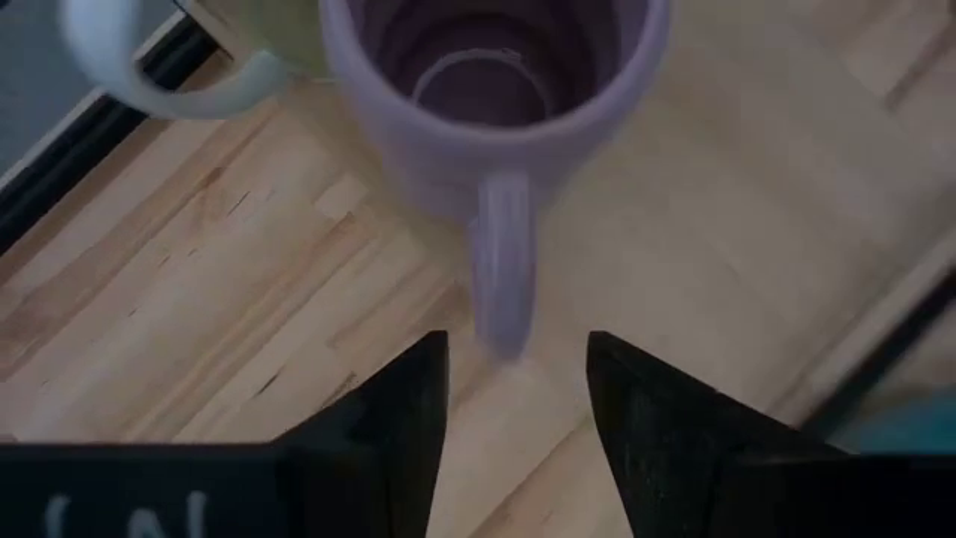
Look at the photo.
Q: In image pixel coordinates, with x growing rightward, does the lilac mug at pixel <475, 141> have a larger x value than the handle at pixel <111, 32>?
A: yes
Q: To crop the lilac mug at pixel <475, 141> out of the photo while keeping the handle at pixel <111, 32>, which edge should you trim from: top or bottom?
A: bottom
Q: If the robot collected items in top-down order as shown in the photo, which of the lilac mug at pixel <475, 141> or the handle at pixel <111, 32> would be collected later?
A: the lilac mug
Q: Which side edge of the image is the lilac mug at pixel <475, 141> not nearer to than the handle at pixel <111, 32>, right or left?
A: left
